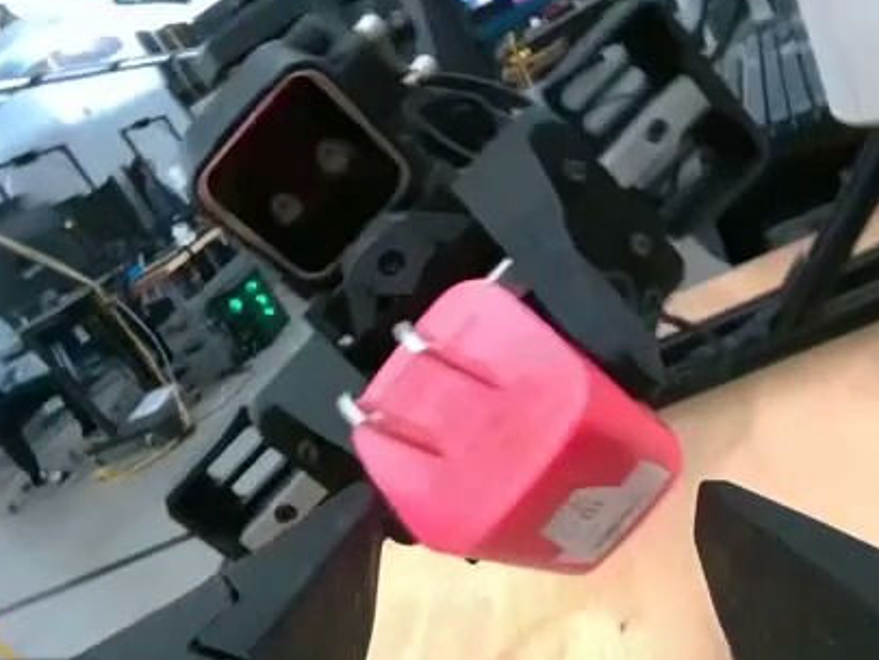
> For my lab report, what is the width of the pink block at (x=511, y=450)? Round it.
5 centimetres or so.
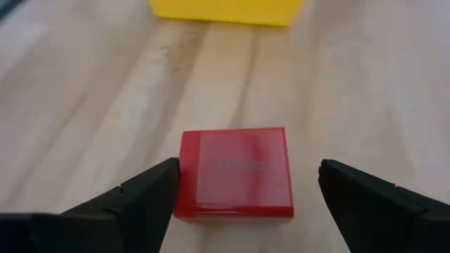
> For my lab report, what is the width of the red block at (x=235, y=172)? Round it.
5 centimetres or so.
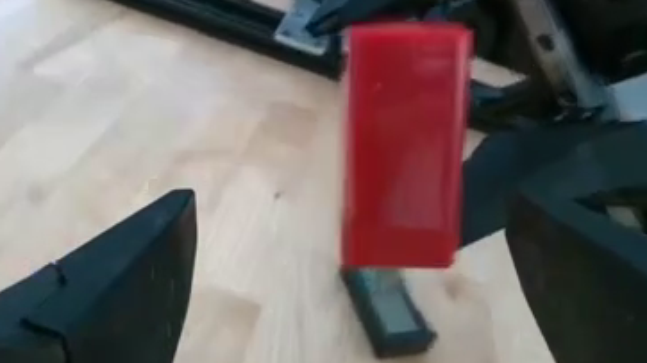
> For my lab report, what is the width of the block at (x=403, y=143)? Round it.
3 centimetres or so.
